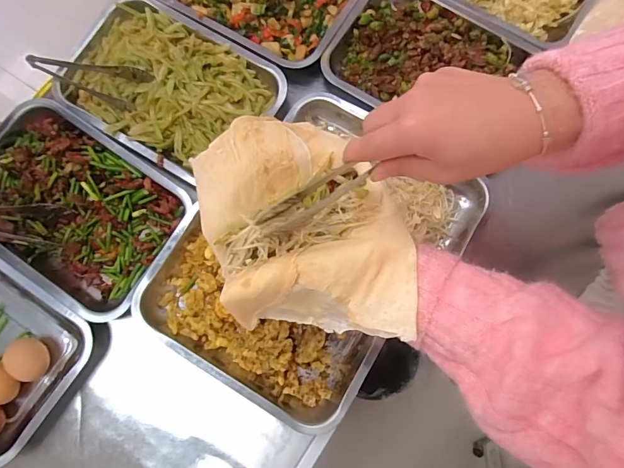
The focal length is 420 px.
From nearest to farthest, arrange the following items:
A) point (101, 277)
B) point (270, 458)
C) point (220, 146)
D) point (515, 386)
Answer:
point (515, 386), point (220, 146), point (270, 458), point (101, 277)

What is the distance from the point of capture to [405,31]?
620 millimetres

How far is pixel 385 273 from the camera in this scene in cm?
36.7

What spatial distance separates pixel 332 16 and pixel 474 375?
1.751 ft

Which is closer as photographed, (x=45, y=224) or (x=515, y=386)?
(x=515, y=386)

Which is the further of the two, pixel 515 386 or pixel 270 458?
pixel 270 458

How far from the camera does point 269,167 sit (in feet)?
1.250

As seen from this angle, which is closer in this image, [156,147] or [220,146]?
[220,146]

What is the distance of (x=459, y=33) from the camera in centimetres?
62.1

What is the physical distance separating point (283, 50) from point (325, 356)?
0.446 meters

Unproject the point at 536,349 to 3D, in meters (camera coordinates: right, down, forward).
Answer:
(0.173, 0.088, 0.318)

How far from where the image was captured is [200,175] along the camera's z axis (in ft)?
1.298

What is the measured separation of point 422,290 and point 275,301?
0.130 m

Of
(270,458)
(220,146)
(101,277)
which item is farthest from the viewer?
(101,277)

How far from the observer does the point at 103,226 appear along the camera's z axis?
0.581 metres

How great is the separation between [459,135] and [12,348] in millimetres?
579

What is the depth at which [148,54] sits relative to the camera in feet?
1.965

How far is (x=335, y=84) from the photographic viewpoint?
1.960 feet

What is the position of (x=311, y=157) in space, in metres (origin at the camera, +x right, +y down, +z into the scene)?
(0.000, -0.072, 0.394)

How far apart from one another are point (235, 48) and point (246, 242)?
35.4 centimetres

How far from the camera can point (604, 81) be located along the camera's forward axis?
25.2 cm

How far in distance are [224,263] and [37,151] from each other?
373mm

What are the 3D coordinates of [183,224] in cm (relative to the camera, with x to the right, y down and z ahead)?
(-17.0, -1.3, 55.7)
